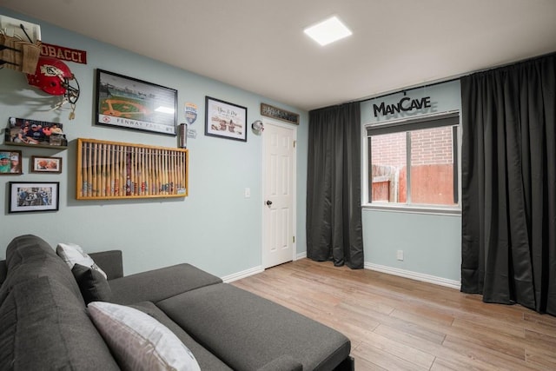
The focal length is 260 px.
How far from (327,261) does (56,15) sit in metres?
4.22

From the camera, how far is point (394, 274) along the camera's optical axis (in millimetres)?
3678

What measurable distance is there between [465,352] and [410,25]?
2563 millimetres

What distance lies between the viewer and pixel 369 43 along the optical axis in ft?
7.84

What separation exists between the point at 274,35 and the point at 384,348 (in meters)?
2.70

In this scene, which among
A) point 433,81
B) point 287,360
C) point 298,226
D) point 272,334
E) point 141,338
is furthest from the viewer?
point 298,226

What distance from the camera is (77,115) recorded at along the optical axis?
7.36 feet

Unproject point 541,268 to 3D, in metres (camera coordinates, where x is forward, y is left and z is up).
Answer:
(2.58, -2.58, -0.82)

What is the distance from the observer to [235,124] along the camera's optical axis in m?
3.45

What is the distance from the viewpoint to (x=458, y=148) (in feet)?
10.7

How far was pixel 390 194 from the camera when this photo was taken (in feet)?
12.9

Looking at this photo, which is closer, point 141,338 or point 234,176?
point 141,338

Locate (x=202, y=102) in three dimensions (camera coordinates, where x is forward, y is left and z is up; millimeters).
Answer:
(3104, 882, 979)

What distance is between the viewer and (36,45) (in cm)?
134

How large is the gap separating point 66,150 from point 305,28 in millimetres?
2218

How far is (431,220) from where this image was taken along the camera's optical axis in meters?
3.40

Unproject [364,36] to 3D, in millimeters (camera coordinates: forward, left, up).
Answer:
(2293, -750, 1289)

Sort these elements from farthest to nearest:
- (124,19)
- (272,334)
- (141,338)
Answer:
1. (124,19)
2. (272,334)
3. (141,338)

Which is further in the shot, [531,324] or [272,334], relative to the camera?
[531,324]

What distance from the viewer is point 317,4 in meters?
1.90

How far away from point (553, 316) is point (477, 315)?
2.29ft

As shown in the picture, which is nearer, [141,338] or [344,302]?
[141,338]

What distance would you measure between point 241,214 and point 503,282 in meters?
3.02
